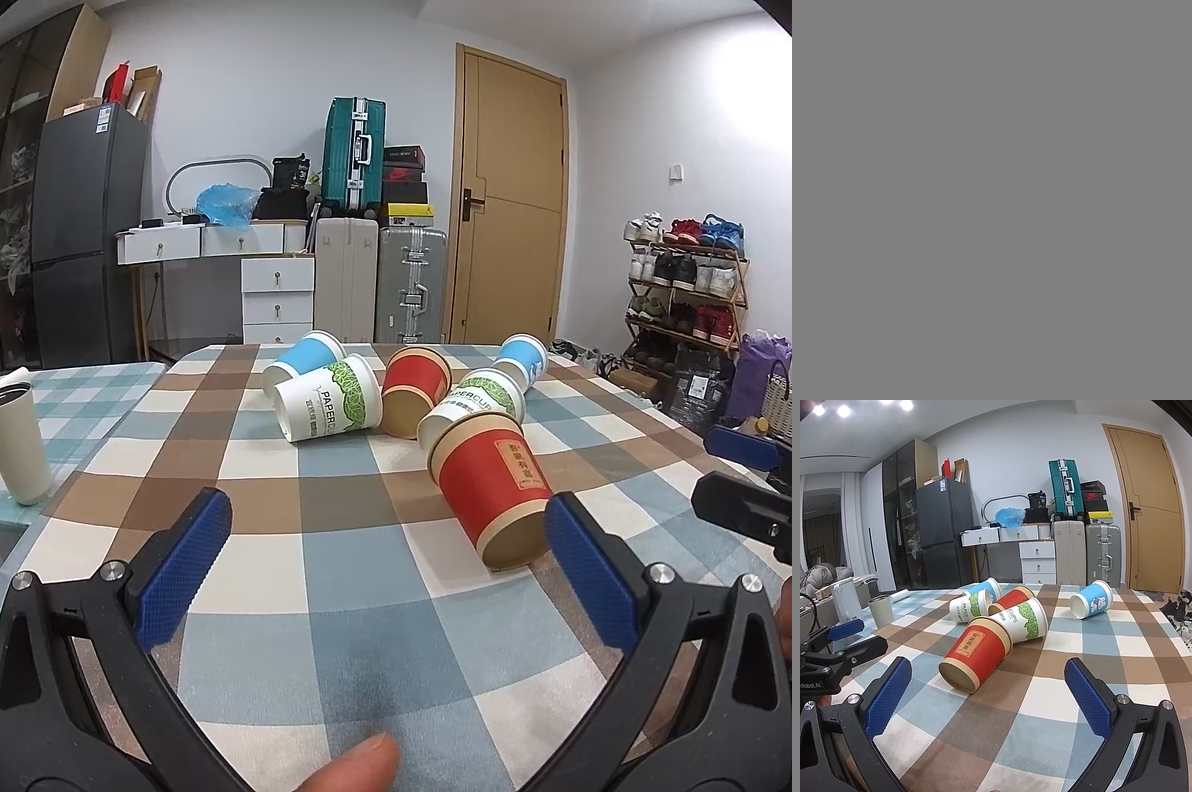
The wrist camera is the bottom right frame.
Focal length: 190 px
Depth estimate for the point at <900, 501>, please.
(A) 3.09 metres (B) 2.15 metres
B

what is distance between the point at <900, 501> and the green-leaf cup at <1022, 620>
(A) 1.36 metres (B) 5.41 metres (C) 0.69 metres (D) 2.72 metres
D

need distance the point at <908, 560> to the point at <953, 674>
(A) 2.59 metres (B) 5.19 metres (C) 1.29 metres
A

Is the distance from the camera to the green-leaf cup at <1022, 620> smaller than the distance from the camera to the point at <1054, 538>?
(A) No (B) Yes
B

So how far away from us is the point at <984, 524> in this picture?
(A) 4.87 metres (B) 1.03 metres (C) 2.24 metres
C

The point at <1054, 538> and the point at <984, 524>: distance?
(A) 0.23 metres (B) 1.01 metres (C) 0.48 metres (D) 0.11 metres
B

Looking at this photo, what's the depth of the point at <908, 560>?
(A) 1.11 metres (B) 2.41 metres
B

